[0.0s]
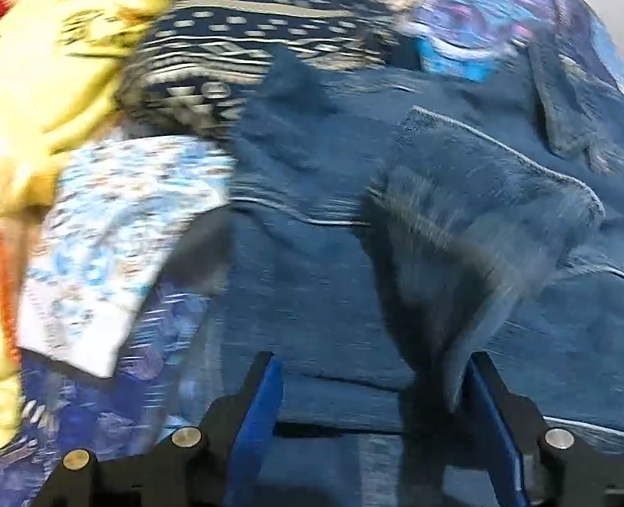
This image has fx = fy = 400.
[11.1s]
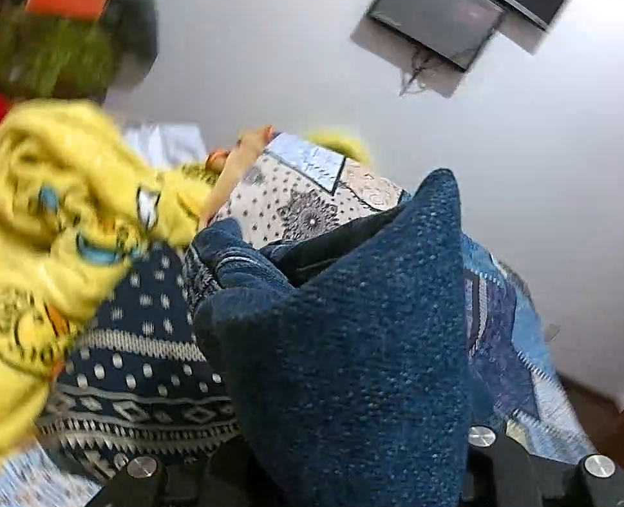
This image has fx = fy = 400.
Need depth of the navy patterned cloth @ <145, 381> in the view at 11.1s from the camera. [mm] 278 mm.
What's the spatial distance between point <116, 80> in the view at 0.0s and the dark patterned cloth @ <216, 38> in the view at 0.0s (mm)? 77 mm.
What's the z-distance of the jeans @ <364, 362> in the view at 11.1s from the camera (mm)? 59 mm.
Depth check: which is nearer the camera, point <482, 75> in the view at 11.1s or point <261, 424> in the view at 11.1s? Point <261, 424> in the view at 11.1s.
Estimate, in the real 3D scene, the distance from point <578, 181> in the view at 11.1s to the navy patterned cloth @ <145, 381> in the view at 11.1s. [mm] 1595 mm.
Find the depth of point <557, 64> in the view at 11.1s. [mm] 1110 mm.
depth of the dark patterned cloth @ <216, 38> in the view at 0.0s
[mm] 237 mm.
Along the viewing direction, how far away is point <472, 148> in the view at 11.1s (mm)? 1322 mm.
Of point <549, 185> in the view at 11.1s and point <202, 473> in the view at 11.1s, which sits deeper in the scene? Point <549, 185> in the view at 11.1s.
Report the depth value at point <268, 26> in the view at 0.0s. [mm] 267 mm.
